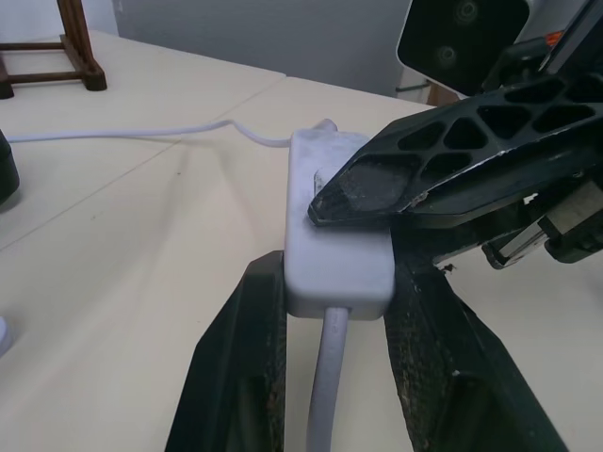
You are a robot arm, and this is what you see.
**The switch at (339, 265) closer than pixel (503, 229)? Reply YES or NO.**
YES

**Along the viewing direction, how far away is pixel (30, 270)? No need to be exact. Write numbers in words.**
Twenty-two centimetres

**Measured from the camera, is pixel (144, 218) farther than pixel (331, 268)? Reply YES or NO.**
YES

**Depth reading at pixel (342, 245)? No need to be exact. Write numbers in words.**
Eight centimetres

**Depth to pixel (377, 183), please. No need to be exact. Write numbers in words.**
Nine centimetres

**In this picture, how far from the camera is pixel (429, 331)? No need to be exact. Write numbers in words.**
Six centimetres

